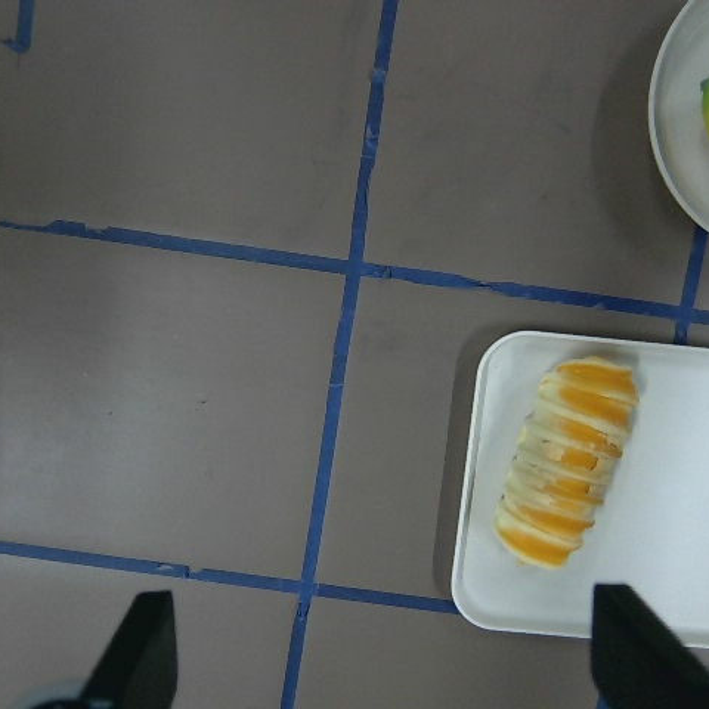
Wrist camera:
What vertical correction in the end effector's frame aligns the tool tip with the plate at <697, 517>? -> 4.0 inches down
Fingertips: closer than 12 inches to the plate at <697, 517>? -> no
